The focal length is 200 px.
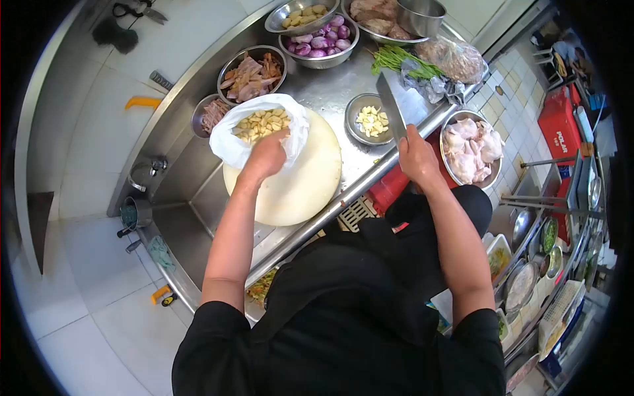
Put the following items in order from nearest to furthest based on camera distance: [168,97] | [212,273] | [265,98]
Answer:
[212,273] < [265,98] < [168,97]

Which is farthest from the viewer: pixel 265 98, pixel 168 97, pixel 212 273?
pixel 168 97

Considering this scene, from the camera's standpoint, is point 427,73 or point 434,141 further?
point 434,141

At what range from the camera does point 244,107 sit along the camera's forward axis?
43.3 cm

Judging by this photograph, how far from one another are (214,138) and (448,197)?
21.37 inches

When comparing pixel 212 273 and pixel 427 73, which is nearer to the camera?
pixel 212 273

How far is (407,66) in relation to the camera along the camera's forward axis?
542 mm

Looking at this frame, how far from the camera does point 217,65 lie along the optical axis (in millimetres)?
545

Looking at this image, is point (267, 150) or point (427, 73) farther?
point (427, 73)

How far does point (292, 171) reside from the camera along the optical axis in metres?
0.565

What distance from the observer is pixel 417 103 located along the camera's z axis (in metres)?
0.584

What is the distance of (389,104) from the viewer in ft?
1.414

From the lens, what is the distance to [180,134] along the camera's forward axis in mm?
689

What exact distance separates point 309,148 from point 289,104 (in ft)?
0.521

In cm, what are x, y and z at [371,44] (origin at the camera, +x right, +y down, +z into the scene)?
(21.6, -60.9, 57.9)

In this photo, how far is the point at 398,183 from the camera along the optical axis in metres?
0.931

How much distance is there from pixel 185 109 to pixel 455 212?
0.922 m

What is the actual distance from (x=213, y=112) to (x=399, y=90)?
26.31 inches

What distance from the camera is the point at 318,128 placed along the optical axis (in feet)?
1.771

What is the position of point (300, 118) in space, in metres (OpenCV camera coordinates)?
(-0.031, -0.185, 0.419)

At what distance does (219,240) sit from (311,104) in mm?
513

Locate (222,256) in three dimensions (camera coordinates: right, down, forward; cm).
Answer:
(-18.1, 10.5, 35.7)

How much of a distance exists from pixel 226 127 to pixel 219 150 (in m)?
0.063
